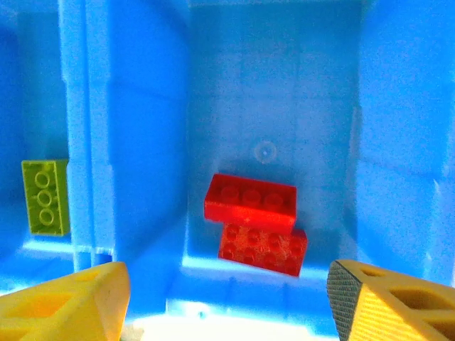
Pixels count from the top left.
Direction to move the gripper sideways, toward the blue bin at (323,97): right.
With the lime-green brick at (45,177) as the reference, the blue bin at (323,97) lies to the right in the picture.
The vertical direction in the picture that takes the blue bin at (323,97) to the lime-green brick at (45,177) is down.
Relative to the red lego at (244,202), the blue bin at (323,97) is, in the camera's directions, 59 mm right, 76 mm up and 7 mm forward.
